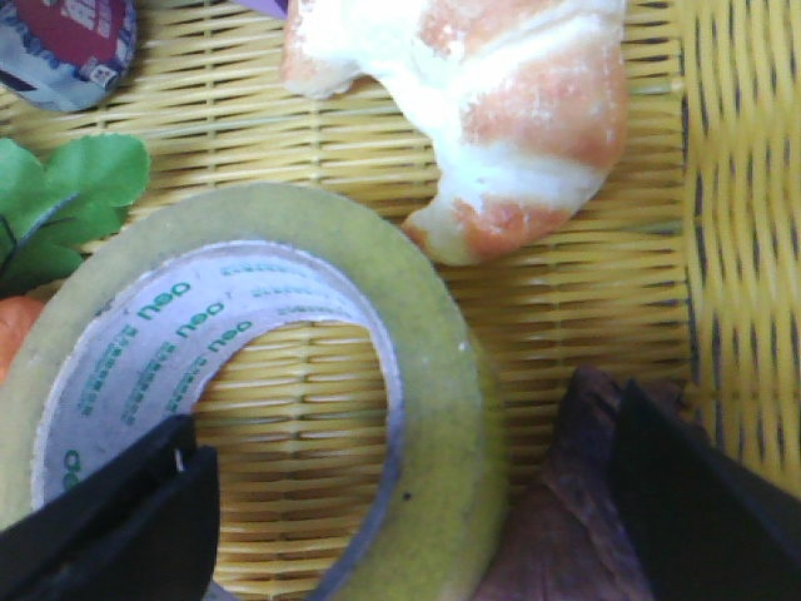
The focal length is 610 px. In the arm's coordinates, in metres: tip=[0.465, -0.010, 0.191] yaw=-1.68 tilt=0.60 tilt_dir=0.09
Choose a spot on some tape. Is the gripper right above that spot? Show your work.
Tape: at (237, 401)
Where the gripper would land: (412, 455)
Offset right in the picture ≈ -0.061 m
Offset up in the picture ≈ 0.014 m
Picture right, in the arm's axes = (cos(yaw), sin(yaw)) = (cos(-1.68), sin(-1.68)) = (-0.109, -0.994)
Picture up, in the arm's axes = (-sin(yaw), cos(yaw)) = (0.994, -0.109)
Move = offset right × picture right + offset up × picture up = -0.061 × (-0.109, -0.994) + 0.014 × (0.994, -0.109) = (0.021, 0.059) m
Target = tip + move = (0.465, -0.010) + (0.021, 0.059) = (0.486, 0.049) m
Distance to move = √(0.021² + 0.059²) = 0.063 m
Lined up (within 0.02 m)? 0.063 ≥ 0.02, so no
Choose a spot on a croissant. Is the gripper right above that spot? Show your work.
Croissant: at (476, 100)
Where the gripper would land: (412, 455)
Offset right in the picture ≈ 0.015 m
Offset up in the picture ≈ 0.083 m
Picture right, in the arm's axes = (cos(yaw), sin(yaw)) = (cos(-1.68), sin(-1.68)) = (-0.109, -0.994)
Picture up, in the arm's axes = (-sin(yaw), cos(yaw)) = (0.994, -0.109)
Move = offset right × picture right + offset up × picture up = 0.015 × (-0.109, -0.994) + 0.083 × (0.994, -0.109) = (0.081, -0.024) m
Target = tip + move = (0.465, -0.010) + (0.081, -0.024) = (0.546, -0.034) m
Distance to move = √(0.081² + (-0.024)²) = 0.084 m
Lined up (within 0.02 m)? 0.084 ≥ 0.02, so no
